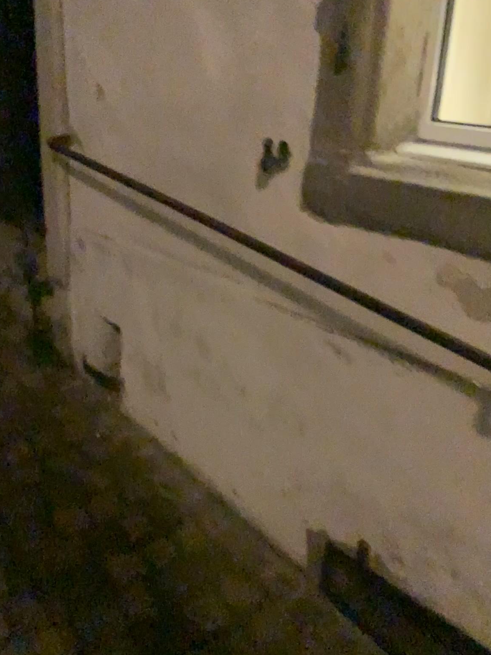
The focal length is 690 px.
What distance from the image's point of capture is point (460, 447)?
1.29m

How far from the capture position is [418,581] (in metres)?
1.43

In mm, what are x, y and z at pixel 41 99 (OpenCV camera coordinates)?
(-651, -729, 2199)

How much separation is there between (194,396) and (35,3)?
4.33 feet

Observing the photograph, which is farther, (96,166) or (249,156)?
(96,166)

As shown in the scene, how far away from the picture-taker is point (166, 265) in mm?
1889

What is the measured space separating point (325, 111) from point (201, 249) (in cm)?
52

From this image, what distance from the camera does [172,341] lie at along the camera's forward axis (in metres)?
1.92

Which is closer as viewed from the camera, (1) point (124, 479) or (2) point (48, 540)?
(2) point (48, 540)

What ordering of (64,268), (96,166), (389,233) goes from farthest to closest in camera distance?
(64,268) > (96,166) > (389,233)

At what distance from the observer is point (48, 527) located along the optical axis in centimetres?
173

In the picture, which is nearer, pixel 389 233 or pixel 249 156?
pixel 389 233

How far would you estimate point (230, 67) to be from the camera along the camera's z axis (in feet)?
5.13

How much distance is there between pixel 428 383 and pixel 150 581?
2.65 feet

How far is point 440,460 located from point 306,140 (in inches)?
27.9

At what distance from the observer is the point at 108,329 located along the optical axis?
2.16m

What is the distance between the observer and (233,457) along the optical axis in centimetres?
182

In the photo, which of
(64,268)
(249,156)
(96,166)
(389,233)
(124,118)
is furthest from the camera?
(64,268)

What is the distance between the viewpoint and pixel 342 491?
1.55 m

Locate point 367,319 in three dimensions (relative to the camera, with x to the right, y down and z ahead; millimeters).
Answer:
(251, -16, 1402)

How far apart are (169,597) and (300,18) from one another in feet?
4.25

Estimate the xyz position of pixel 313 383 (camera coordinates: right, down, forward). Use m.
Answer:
(0.15, 0.13, 1.54)

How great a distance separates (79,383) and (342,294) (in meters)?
1.17
